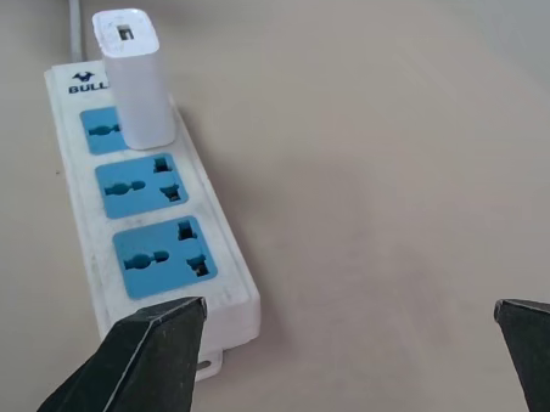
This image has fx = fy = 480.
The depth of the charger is 8 inches.
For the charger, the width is 1 inch.
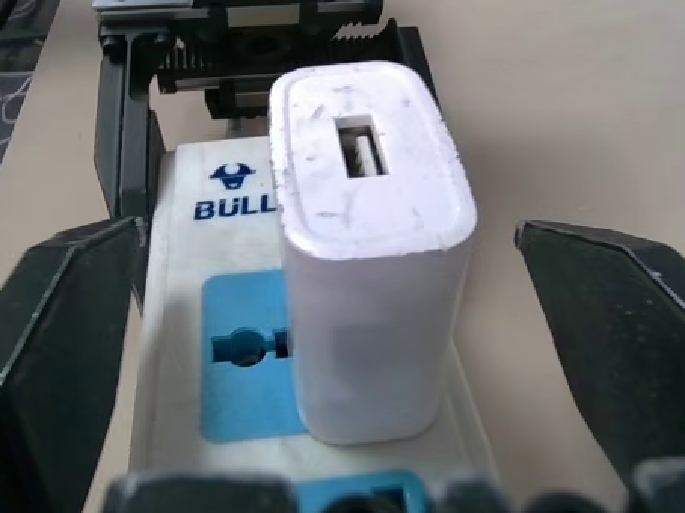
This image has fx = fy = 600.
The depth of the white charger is 3 inches.
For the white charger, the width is 1 inch.
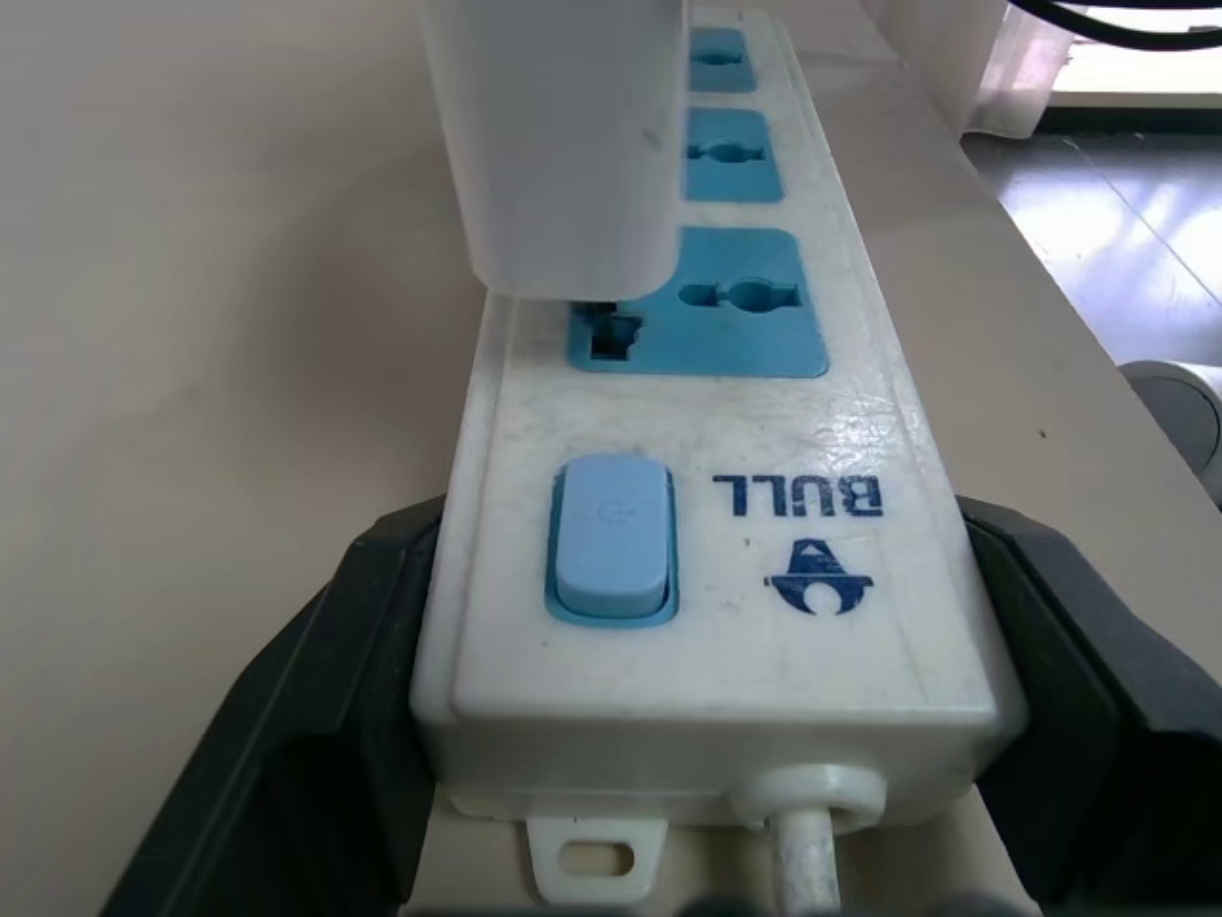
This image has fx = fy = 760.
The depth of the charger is 3 inches.
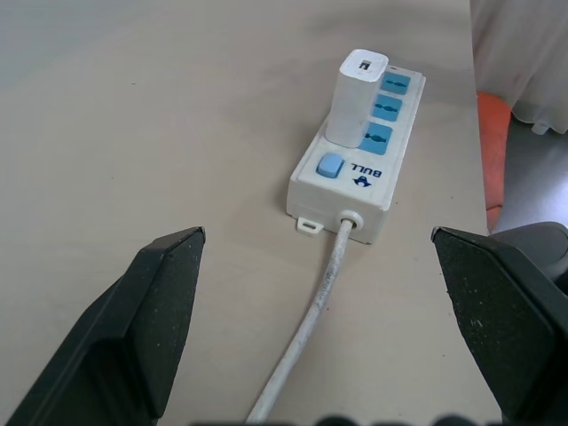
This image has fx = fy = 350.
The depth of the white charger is 7 inches.
